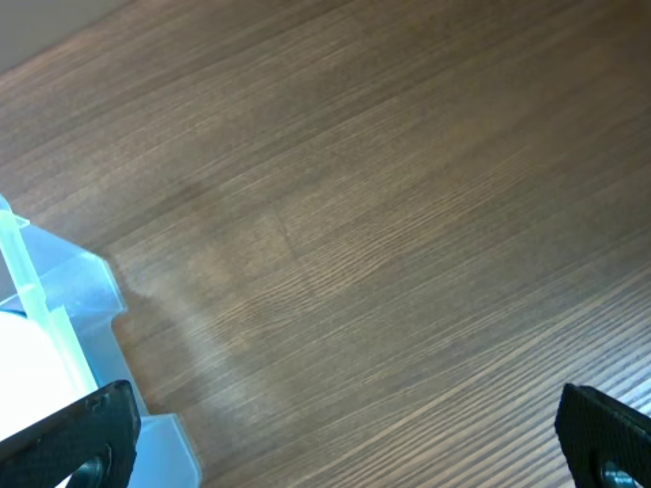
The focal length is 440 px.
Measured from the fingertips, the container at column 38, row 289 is 27 cm away.
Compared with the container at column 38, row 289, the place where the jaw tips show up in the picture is lower.
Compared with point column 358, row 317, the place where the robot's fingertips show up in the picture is lower.
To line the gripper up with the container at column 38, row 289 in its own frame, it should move 20 cm to the left and 7 cm down.
